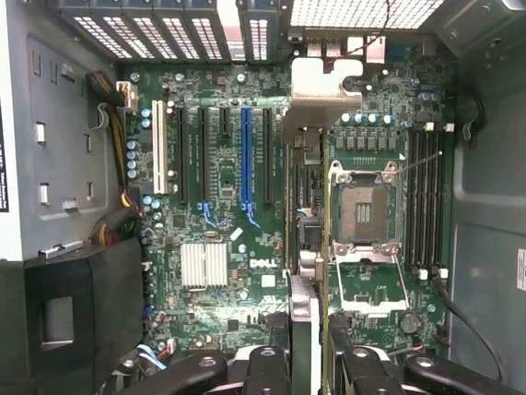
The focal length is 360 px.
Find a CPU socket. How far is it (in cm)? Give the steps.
Pixel: (366, 199)
Edge pixels: (365, 171), (365, 258)
Size in the image = 258 - 171 = 87 px
Actual size ~ 8.6 cm
Depth = focal length * actual size / size in the image = 360 * 8.6 / 87 = 35.6 cm
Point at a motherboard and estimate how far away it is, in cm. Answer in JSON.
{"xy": [228, 202], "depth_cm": 35.5}
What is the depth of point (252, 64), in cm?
34.6
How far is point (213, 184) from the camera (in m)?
0.35
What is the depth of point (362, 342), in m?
0.37
